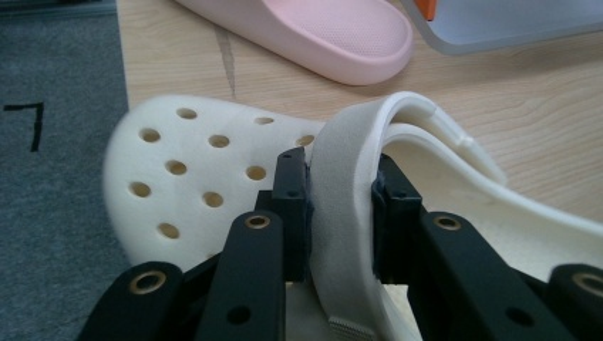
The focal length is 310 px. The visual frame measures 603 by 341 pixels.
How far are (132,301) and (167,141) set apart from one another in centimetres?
13.2

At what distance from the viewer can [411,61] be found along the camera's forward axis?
0.868ft

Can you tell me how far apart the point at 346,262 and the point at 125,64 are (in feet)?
0.719

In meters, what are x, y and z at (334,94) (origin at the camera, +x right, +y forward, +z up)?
(0.026, 0.237, 0.059)

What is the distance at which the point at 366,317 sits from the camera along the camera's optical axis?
0.283 feet

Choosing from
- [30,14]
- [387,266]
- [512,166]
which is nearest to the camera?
[387,266]

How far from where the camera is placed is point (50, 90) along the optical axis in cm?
93.1

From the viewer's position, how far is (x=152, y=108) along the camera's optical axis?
7.01 inches

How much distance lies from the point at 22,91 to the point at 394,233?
48.26 inches

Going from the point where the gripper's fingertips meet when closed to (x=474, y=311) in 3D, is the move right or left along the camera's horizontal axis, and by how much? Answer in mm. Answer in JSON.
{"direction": "right", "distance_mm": 18}

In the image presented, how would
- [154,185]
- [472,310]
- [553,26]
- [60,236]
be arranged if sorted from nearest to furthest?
[472,310], [154,185], [553,26], [60,236]

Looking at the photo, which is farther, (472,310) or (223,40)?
(223,40)

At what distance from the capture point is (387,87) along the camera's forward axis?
0.815 ft

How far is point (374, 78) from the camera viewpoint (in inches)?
9.07

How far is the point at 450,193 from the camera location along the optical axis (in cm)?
16.9

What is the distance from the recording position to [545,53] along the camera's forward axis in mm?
295

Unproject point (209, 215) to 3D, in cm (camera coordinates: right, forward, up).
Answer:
(-4.8, 16.0, -2.3)

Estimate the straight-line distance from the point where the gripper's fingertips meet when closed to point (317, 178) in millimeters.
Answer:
15

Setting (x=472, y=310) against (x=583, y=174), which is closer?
(x=472, y=310)

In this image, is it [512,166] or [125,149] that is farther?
[512,166]

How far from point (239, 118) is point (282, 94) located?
59 millimetres

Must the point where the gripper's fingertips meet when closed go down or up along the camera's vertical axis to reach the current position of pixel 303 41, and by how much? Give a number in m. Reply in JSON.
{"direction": "up", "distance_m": 0.095}

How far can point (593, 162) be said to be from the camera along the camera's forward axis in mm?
247

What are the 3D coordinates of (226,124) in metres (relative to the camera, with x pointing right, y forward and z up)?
(-0.043, 0.179, 0.027)

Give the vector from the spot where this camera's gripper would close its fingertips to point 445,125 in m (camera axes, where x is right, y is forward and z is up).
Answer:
(0.060, 0.038, 0.024)

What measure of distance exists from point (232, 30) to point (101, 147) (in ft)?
2.688

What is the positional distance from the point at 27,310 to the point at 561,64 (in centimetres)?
104.8
